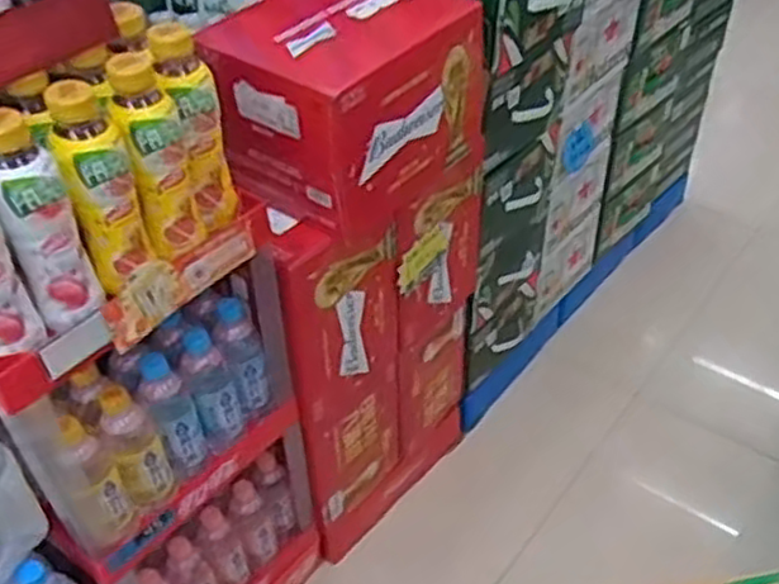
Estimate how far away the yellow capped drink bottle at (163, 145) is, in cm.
83.8
